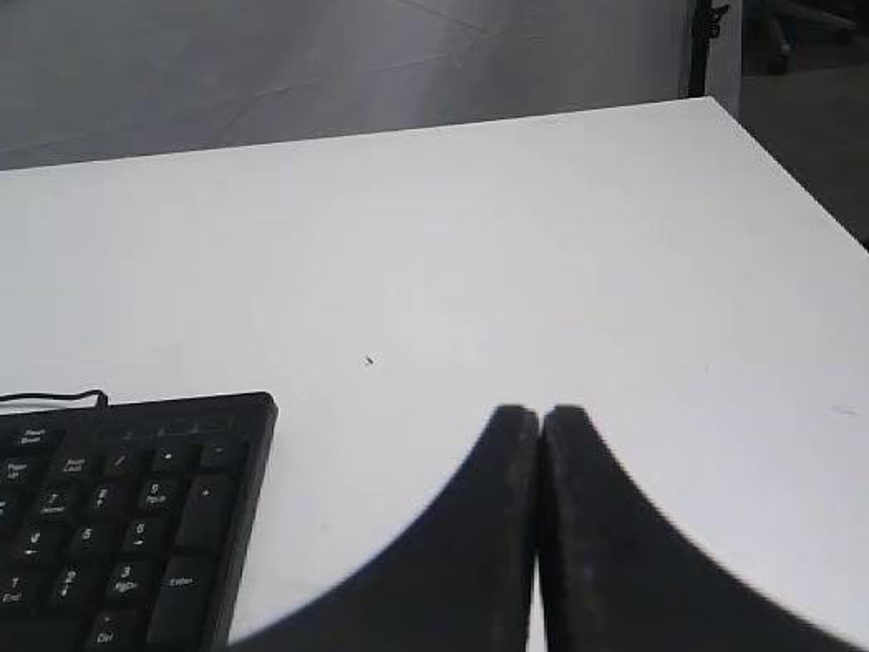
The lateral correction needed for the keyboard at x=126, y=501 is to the left.
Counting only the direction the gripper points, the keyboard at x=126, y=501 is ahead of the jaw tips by 160 millimeters.
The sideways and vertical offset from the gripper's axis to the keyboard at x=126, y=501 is 150 millimeters to the left and 112 millimeters down.
